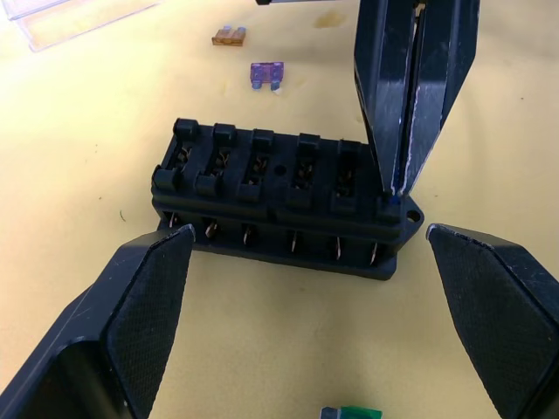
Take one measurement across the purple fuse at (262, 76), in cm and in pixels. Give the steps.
Actual size ≈ 1.9 cm
Endpoints: (251, 76), (282, 76)
Size in the image = 282 - 251 = 31 px
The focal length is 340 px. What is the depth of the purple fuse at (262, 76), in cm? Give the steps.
Distance = focal length × actual size / size in the image = 340 × 1.9 / 31 = 20.8 cm
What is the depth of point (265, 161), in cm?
14.2
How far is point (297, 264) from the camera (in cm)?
14.2
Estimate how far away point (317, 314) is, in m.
0.14
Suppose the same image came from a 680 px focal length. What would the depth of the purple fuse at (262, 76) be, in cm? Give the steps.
Distance = focal length × actual size / size in the image = 680 × 1.9 / 31 = 41.7 cm
